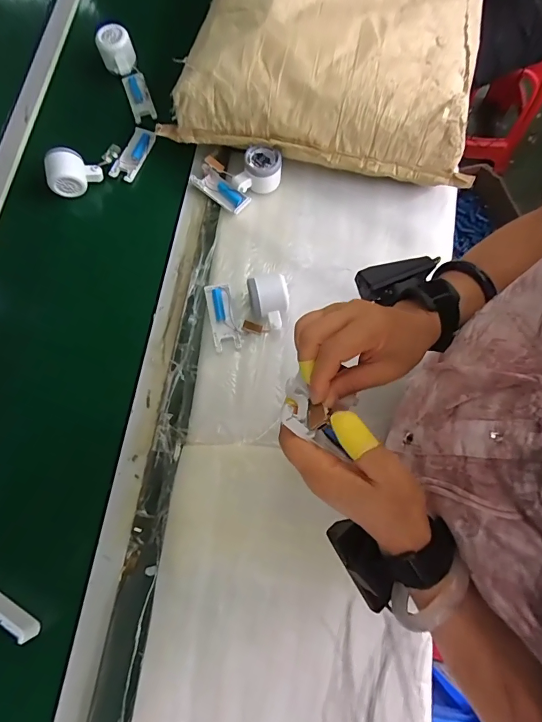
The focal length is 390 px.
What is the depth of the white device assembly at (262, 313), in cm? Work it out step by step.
Opposite edges: (208, 318), (289, 302)
True size ~ 12.2 cm
Size in the image = sqrt((289 - 208)**2 + (318 - 302)**2) = 83 px
Distance = focal length * true size / size in the image = 390 * 12.2 / 83 = 57.3 cm
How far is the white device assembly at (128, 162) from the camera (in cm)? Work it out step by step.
Opposite edges: (44, 170), (154, 143)
True size ~ 18.9 cm
Size in the image = sqrt((154 - 44)**2 + (170 - 143)**2) = 113 px
Distance = focal length * true size / size in the image = 390 * 18.9 / 113 = 65.2 cm
